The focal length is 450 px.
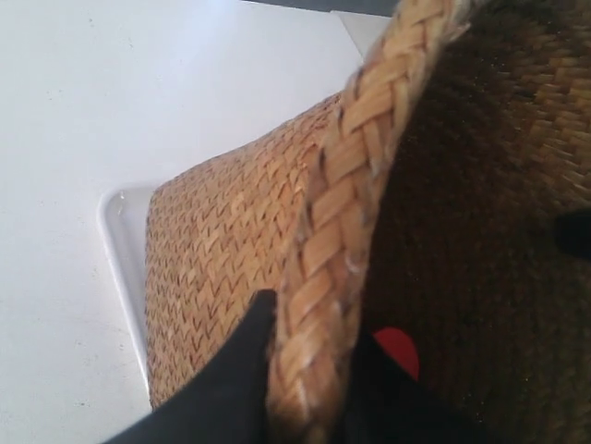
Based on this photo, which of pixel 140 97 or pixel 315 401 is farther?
pixel 140 97

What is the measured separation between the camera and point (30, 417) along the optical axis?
11.16 inches

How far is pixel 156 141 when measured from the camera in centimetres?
43.9

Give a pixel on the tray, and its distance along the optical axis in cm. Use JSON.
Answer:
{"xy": [116, 240], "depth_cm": 36.5}

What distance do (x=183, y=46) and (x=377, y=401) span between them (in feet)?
1.712

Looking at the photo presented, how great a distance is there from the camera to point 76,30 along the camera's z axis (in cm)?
45.4

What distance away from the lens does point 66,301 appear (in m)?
0.327

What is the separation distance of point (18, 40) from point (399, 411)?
46.8cm

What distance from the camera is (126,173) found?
0.404 meters

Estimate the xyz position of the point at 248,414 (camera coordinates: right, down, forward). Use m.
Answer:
(-0.006, 0.030, 0.065)

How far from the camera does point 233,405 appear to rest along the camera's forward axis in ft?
0.224

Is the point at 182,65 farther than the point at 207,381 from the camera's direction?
Yes

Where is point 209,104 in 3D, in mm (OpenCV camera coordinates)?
(-93, -106, 498)

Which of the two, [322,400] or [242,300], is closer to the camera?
[322,400]

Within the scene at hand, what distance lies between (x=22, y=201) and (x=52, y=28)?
19.2cm

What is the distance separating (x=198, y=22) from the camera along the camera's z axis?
561mm

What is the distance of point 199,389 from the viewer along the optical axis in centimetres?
7.3

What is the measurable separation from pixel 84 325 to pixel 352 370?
30.0 centimetres
